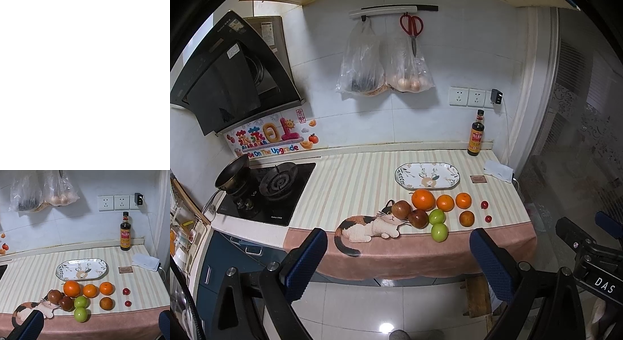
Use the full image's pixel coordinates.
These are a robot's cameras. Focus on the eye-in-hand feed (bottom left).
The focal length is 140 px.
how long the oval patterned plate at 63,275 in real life 11.2 inches
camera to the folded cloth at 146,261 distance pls 29.5 inches
